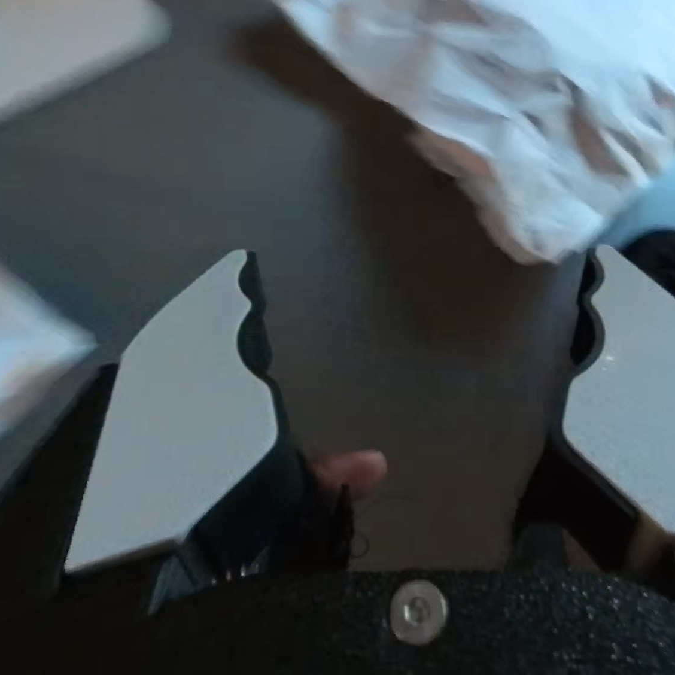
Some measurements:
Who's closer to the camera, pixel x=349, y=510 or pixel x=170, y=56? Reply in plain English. Looks like pixel x=349, y=510.
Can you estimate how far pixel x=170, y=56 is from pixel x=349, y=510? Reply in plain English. 268 mm or so.
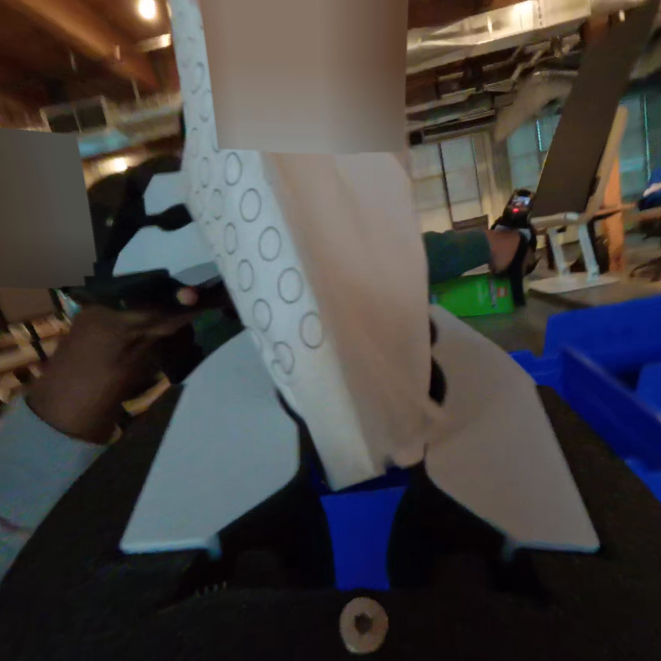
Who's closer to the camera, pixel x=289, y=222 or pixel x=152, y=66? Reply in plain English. Looks like pixel x=289, y=222.
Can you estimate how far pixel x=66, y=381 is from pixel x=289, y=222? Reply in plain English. 278 mm or so.
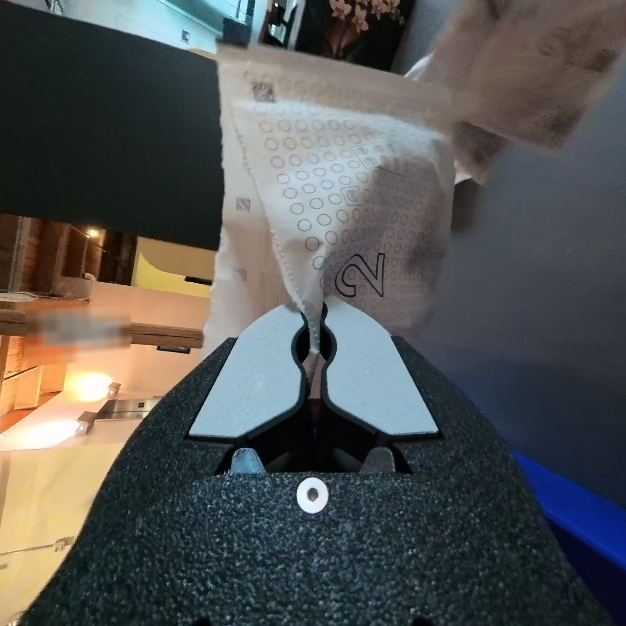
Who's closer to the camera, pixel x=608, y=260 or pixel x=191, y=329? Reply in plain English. Looks like pixel x=608, y=260.
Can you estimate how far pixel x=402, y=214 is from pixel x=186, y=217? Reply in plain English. 354 mm or so.
